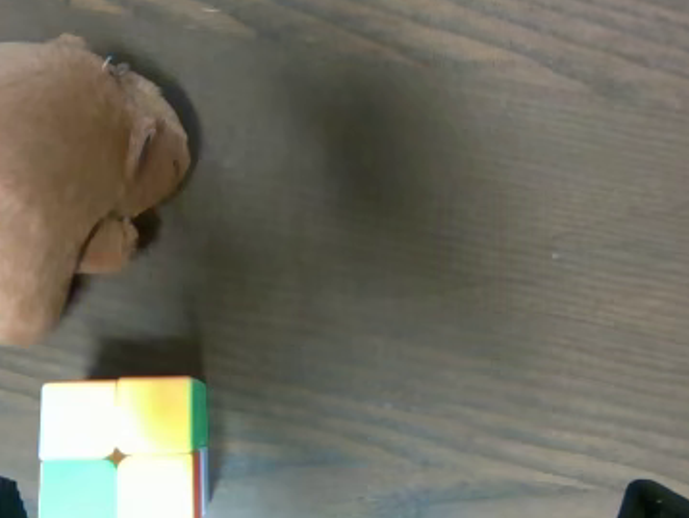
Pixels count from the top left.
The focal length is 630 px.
Question: can u tell if the brown plush toy is left or right of gripper
Answer: left

Question: Must the end effector translate rightward to align with the small coloured puzzle cube?
Answer: Nope

Question: I'd like the distance from the camera to the brown plush toy. Use cm. Leave out the unit.
Answer: 18.5

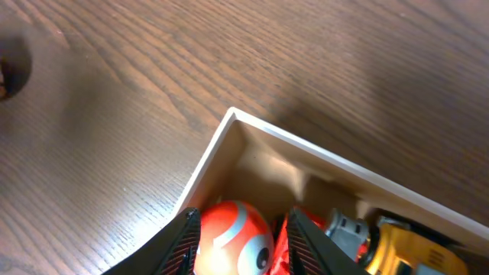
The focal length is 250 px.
Question: I'd like the distance from the camera to the red-and-white rounded toy. Use cm. Leave out the unit.
Answer: 14.3

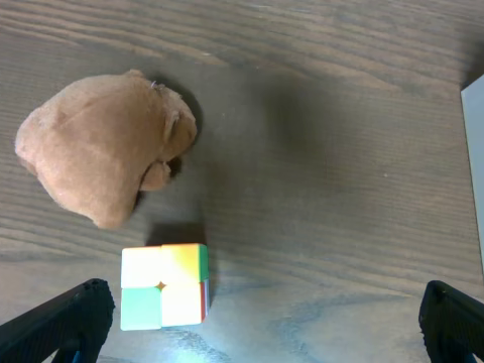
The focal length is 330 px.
Question: I'd like the distance from the camera to the small coloured puzzle cube. Use cm. Leave out the unit.
Answer: 20.4

